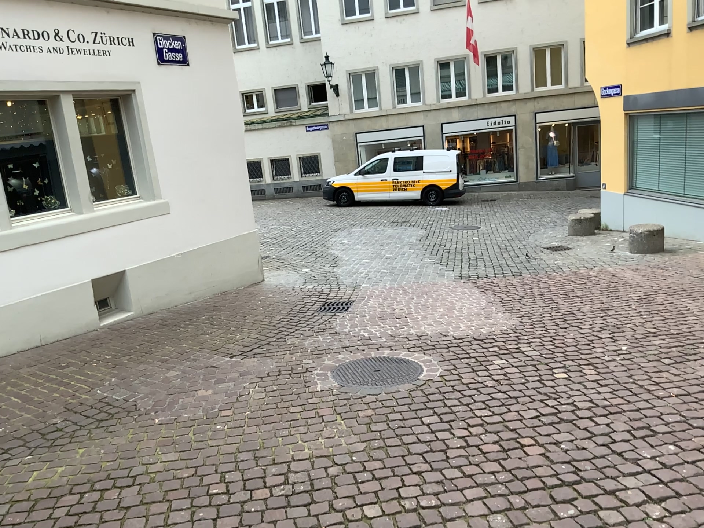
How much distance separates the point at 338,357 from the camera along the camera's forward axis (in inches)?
193

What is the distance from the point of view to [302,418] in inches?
147

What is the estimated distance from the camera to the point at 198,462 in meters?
3.23

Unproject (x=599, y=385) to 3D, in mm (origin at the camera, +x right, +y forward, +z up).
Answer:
(1680, 3863, -800)

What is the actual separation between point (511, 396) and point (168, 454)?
217 cm

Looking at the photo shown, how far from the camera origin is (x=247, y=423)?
12.1ft

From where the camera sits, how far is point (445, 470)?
2.92 meters

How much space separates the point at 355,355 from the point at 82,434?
2155 millimetres

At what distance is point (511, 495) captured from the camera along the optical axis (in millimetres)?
2650

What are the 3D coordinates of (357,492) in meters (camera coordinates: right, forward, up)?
(0.06, 2.78, -1.09)

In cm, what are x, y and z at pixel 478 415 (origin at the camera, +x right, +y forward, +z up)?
(81, 355, -92)

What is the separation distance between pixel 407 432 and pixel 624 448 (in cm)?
115

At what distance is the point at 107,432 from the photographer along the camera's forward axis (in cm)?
375

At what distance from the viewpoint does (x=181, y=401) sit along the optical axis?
4176 millimetres

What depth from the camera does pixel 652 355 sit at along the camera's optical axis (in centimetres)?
436

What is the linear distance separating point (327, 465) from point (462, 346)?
219 cm
